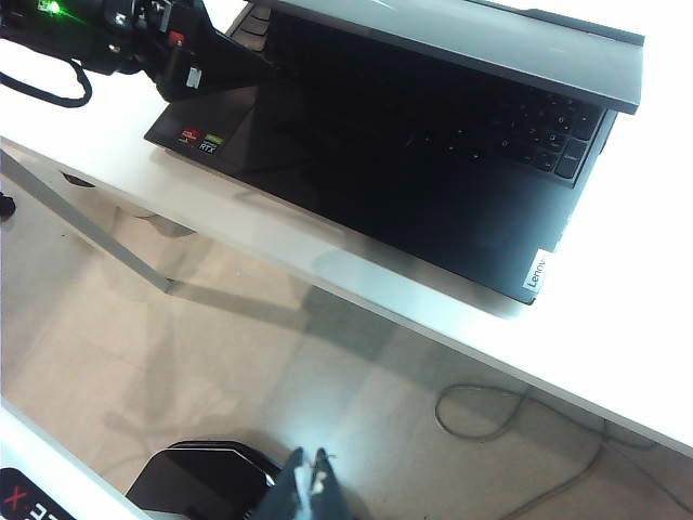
I need to move sideways to line up with the laptop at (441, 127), and the move is 74 mm right.
The estimated depth of the laptop from the camera is 403 mm.
